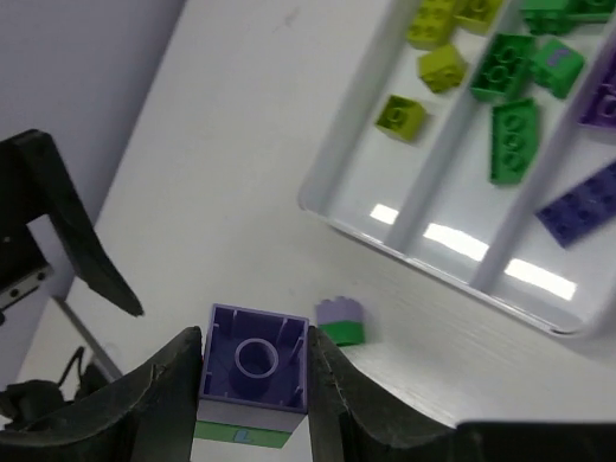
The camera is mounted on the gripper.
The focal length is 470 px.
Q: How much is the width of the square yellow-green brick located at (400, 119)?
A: 39 mm
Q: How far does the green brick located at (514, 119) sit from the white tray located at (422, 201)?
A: 94 mm
